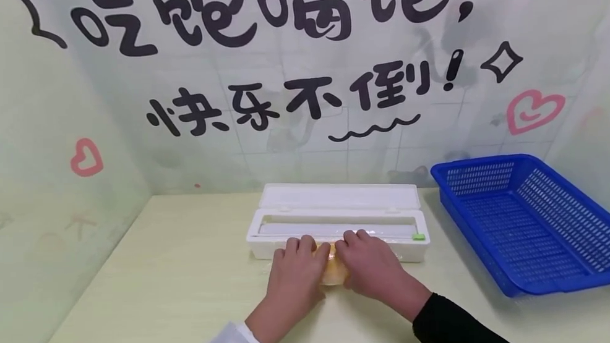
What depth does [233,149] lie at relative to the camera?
694mm

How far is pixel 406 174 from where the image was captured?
727mm

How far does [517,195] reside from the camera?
665mm

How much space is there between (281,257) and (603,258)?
22.87 inches

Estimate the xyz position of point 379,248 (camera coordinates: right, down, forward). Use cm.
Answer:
(11.5, 13.1, 44.3)

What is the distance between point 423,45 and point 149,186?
714 mm

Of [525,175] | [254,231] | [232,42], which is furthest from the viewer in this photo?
[525,175]

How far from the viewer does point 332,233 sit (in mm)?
573

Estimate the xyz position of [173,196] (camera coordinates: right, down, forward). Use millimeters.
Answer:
(-337, 72, 812)

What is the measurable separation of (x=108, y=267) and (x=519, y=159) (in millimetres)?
923

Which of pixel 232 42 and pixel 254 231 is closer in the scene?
pixel 232 42

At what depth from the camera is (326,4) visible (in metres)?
0.477

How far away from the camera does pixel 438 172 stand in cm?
63.4

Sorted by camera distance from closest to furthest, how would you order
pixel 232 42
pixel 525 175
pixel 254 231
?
pixel 232 42 → pixel 254 231 → pixel 525 175

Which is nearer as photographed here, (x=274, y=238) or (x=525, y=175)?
(x=274, y=238)

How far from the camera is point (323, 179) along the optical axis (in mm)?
737

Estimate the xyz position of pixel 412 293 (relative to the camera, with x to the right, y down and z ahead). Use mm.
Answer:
(145, 182, 381)

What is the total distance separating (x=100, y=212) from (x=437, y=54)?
0.745m

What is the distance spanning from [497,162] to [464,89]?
0.224 m

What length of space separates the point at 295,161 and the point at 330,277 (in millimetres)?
310

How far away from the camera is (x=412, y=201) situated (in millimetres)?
589

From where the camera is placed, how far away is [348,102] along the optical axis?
1.939ft
